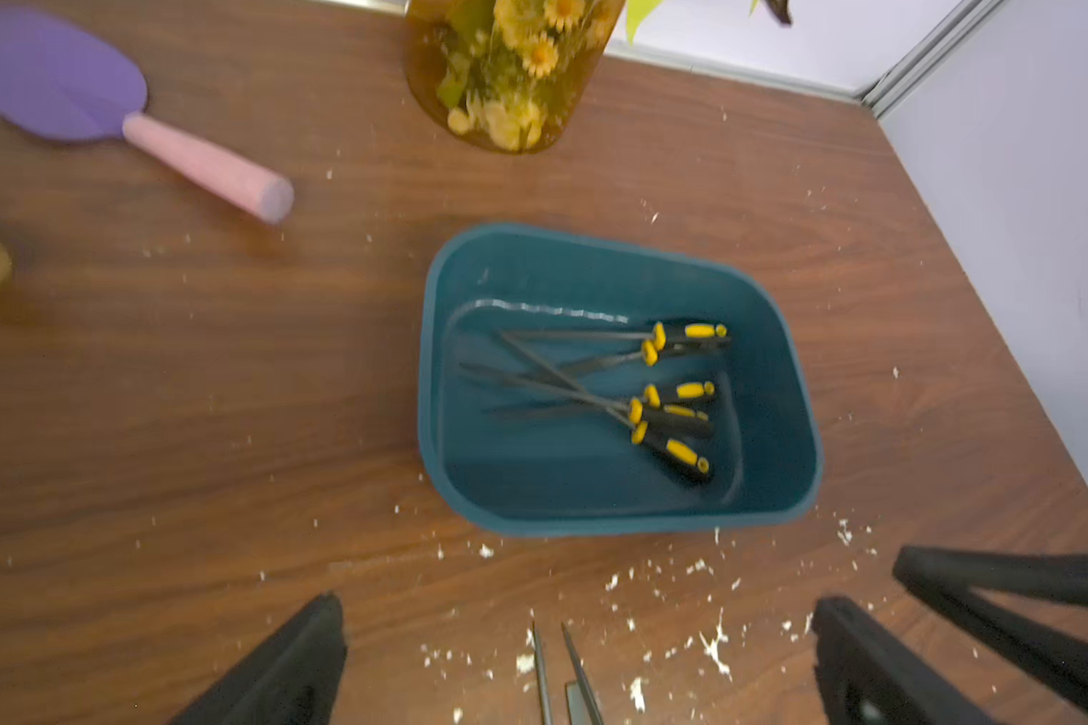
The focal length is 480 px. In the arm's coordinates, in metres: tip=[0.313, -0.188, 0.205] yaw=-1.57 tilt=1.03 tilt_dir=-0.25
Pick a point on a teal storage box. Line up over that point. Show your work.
Teal storage box: at (531, 477)
Spot straight below the gripper: (432, 618)
Error right in the picture ≈ 0.049 m
Error up in the picture ≈ 0.071 m
Picture right, in the arm's axes = (cos(yaw), sin(yaw)) = (cos(-1.57), sin(-1.57)) = (0.001, -1.000)
Picture up, in the arm's axes = (-sin(yaw), cos(yaw)) = (1.000, 0.001)
Move = error right · picture right + error up · picture up = 0.049 · (0.001, -1.000) + 0.071 · (1.000, 0.001) = (0.071, -0.049) m
Target = tip + move = (0.313, -0.188) + (0.071, -0.049) = (0.384, -0.237) m
Distance to move = √(0.071² + (-0.049)²) = 0.086 m
Lined up already (within 0.02 m)? 0.086 ≥ 0.02, so no
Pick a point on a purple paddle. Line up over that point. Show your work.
Purple paddle: at (36, 67)
Spot straight below the gripper: (432, 618)
Error right in the picture ≈ -0.265 m
Error up in the picture ≈ 0.266 m
Picture right, in the arm's axes = (cos(yaw), sin(yaw)) = (cos(-1.57), sin(-1.57)) = (0.001, -1.000)
Picture up, in the arm's axes = (-sin(yaw), cos(yaw)) = (1.000, 0.001)
Move = error right · picture right + error up · picture up = -0.265 · (0.001, -1.000) + 0.266 · (1.000, 0.001) = (0.266, 0.265) m
Target = tip + move = (0.313, -0.188) + (0.266, 0.265) = (0.579, 0.077) m
Distance to move = √(0.266² + 0.265²) = 0.375 m
Lined up already (within 0.02 m)? 0.375 ≥ 0.02, so no
